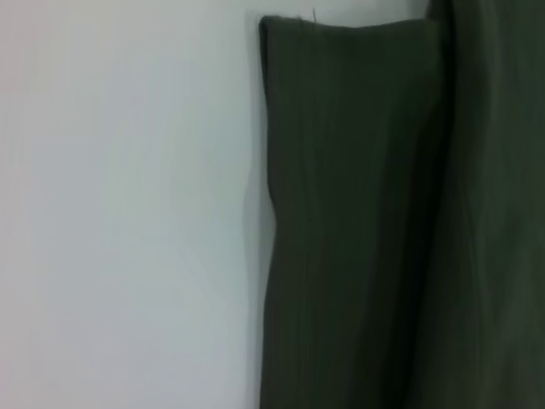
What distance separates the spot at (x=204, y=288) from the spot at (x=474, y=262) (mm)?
Just about 100 mm.
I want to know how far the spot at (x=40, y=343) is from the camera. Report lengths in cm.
Around 17.6 cm.
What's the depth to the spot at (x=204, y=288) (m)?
I'd estimate 0.205 m.
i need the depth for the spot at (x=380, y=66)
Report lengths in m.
It's roughly 0.260 m from the lens.
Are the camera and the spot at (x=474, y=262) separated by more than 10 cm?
Yes
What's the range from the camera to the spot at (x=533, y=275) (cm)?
The camera is 27.9 cm from the spot at (x=533, y=275).
